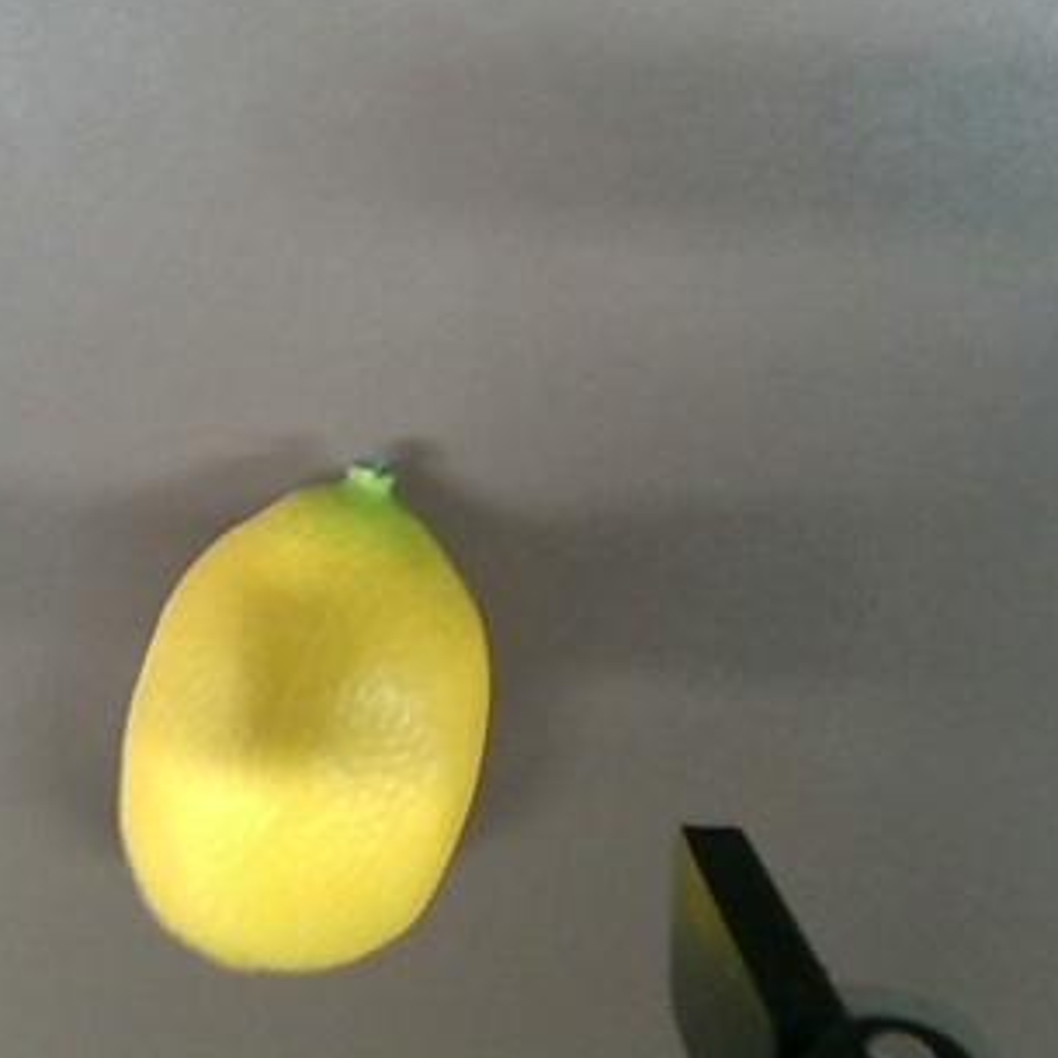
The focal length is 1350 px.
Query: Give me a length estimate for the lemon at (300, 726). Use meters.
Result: Approx. 0.087 meters.
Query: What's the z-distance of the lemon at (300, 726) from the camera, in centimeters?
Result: Approx. 21.2 centimeters.
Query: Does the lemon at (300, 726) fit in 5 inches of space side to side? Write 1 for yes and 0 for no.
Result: 1
